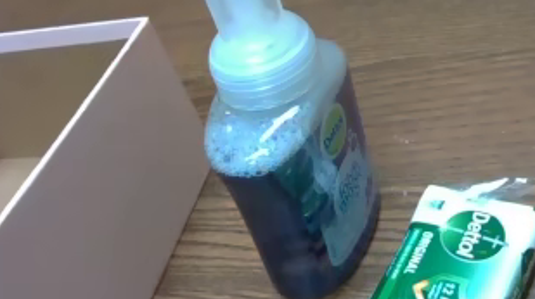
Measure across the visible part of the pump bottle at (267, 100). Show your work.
True span ≈ 5.8 cm
Edge pixels: (211, 112), (350, 84)
Span in pixels = sqrt((350 - 211)^2 + (112 - 84)^2) = 142 px
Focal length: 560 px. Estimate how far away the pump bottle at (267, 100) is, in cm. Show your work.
Distance = focal length * true span / span in pixels = 560 * 5.8 / 142 = 22.9 cm
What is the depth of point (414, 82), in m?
0.376
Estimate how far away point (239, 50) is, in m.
0.206
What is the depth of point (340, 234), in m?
0.253
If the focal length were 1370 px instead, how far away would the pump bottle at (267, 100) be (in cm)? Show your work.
Distance = focal length * true span / span in pixels = 1370 * 5.8 / 142 = 56.0 cm
